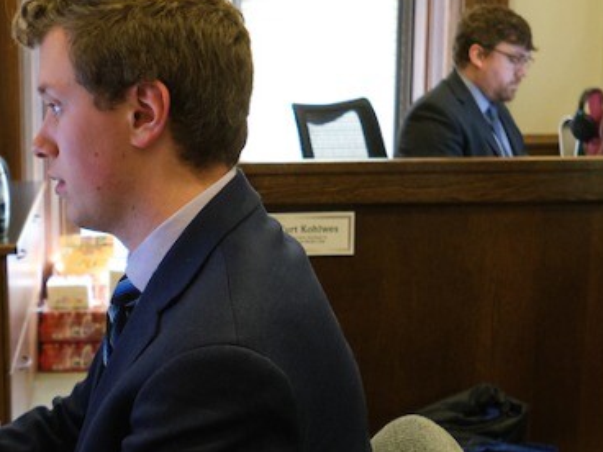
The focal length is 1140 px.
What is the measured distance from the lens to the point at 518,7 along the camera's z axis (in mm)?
4988

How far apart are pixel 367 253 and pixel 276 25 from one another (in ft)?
8.67

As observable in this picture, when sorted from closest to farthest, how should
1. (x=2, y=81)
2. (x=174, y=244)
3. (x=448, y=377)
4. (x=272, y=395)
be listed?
(x=272, y=395) → (x=174, y=244) → (x=448, y=377) → (x=2, y=81)

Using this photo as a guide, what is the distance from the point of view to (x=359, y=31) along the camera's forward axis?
16.8 ft

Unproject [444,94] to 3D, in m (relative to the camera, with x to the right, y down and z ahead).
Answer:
(0.44, -0.41, 3.66)

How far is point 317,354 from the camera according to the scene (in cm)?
107

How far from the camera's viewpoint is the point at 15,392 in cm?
305

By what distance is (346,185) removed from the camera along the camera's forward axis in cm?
255

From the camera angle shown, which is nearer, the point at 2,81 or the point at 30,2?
the point at 30,2

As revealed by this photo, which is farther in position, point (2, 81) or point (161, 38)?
point (2, 81)

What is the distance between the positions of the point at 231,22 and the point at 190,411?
446 millimetres

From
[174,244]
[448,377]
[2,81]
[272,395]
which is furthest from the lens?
[2,81]

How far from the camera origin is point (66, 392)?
4.08 m

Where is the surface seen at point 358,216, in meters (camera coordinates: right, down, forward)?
(0.12, -0.02, 2.57)

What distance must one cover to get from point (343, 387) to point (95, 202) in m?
0.33

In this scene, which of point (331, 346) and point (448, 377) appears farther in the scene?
point (448, 377)

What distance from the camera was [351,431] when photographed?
111 centimetres

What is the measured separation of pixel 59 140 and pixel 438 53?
3.93 metres

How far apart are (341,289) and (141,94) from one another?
1476mm

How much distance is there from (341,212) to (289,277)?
1.45 metres

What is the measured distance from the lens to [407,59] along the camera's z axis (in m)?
5.14

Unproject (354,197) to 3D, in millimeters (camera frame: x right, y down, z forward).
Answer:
(113, -63, 2555)

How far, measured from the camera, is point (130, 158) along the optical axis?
119 centimetres
